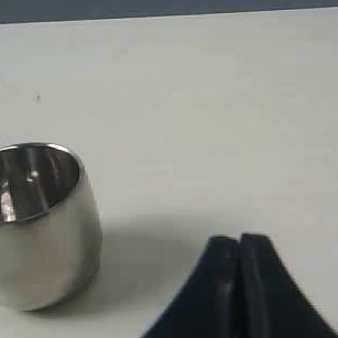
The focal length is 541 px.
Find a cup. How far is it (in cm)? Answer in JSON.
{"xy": [26, 226], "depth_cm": 27.1}
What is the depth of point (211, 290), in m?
0.091
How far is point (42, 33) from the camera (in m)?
0.620
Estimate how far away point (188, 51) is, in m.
0.597
